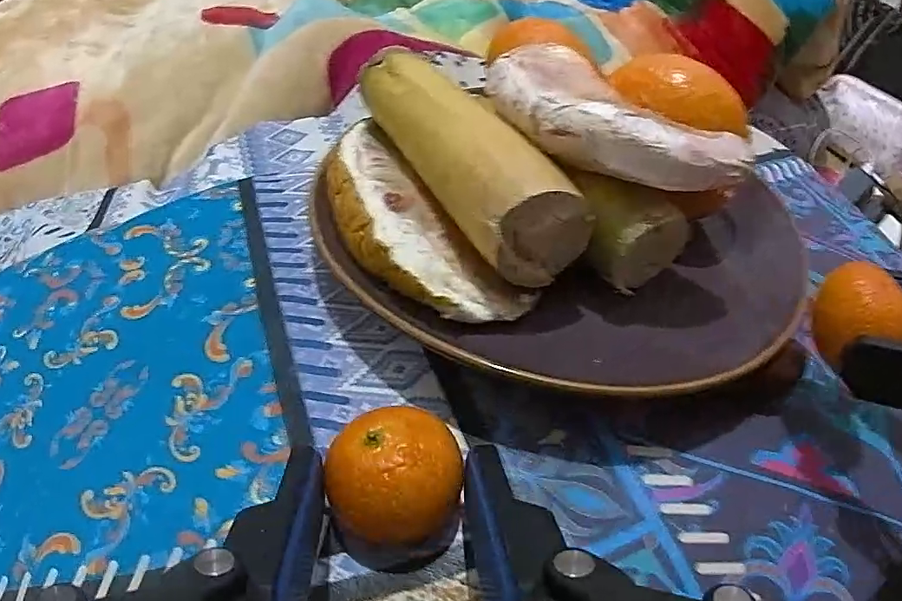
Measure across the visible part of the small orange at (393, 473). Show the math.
Real size ≈ 3.2 cm
Edge pixels: (393, 407), (393, 544)
Apparent size = 544 − 407 = 137 px
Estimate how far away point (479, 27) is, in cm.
44.5
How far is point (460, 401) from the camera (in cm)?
15.1
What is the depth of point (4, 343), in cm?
17.0
